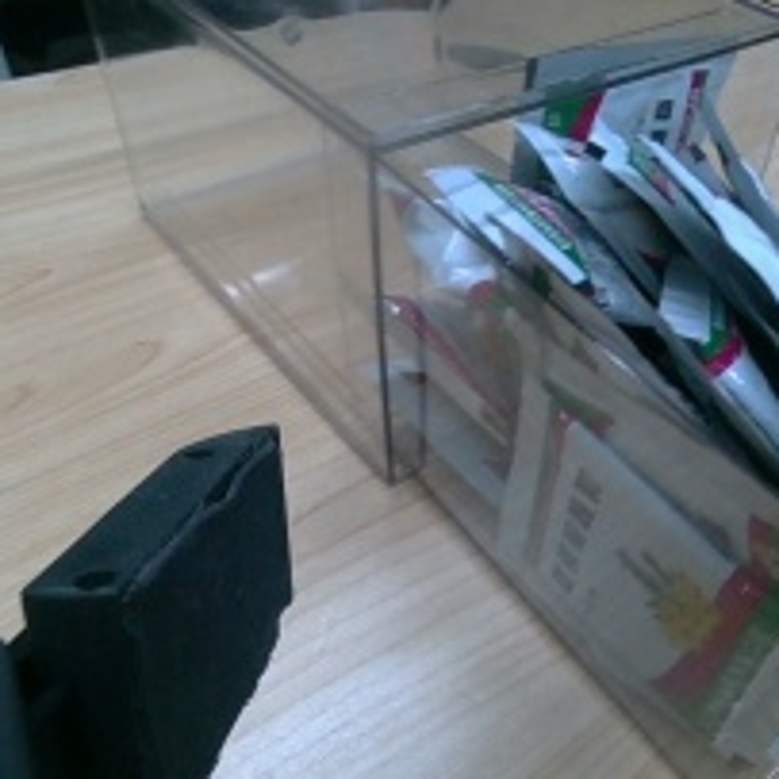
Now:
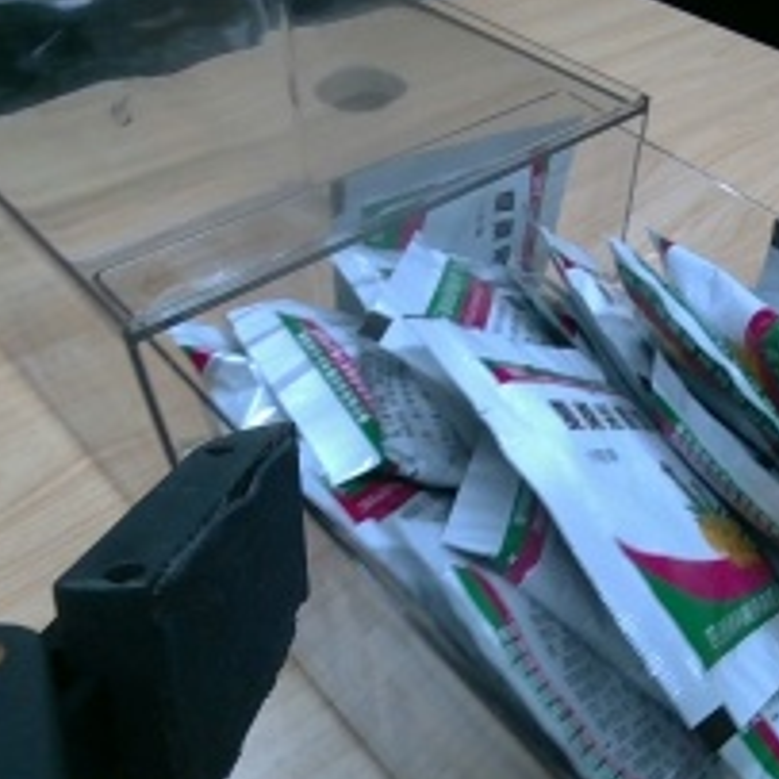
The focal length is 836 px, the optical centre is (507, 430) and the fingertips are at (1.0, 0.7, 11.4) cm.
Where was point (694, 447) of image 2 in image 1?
out of view
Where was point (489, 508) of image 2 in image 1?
[694, 307]
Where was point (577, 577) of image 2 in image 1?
[775, 374]
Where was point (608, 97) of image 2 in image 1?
[768, 16]
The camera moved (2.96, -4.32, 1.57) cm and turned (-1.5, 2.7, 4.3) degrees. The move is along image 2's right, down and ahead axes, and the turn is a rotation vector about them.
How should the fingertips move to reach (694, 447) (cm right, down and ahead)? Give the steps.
Match in image 1: out of view, so can't triangulate
Estimated depth ~ 16.8 cm
Right of the camera = (x - centre x) * depth / focal length = (694 - 507) * 16.8 / 836 = 3.8 cm
Down from the camera = (y - centre y) * depth / focal length = (447 - 430) * 16.8 / 836 = 0.3 cm
Offset = (right, down, depth) - fingertips = (3.8, 0.3, 16.8) - (1.0, 0.7, 11.4) = (2.8, -0.4, 5.4) cm
Between the fingers? no
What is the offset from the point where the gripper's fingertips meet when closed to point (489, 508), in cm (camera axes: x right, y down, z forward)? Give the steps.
Match in image 1: (694, 307)
Lens distortion: small
With the camera's turn undone = (694, 307) rotated by (1.5, -2.7, -4.3) degrees = (643, 274)
Parallax in y = 274 - 508 = -234 px
Pixels from centre = 274 - 430 = -156 px
Depth = (focal length * move down - pixels from centre * move ahead) / parallax = (836 * (-4.32) - (-156) * 1.57) / (-234) = (-3611.52 - (-244.92)) / (-234) = -3366.6 / (-234) = 14.4 cm
Right of the camera = (x - centre x) * depth / focal length = (489 - 507) * 14.4 / 836 = -0.3 cm
Down from the camera = (y - centre y) * depth / focal length = (508 - 430) * 14.4 / 836 = 1.3 cm
Offset = (right, down, depth) - fingertips = (-0.3, 1.3, 14.4) - (1.0, 0.7, 11.4) = (-1.3, 0.6, 3.0) cm
Between the fingers? no
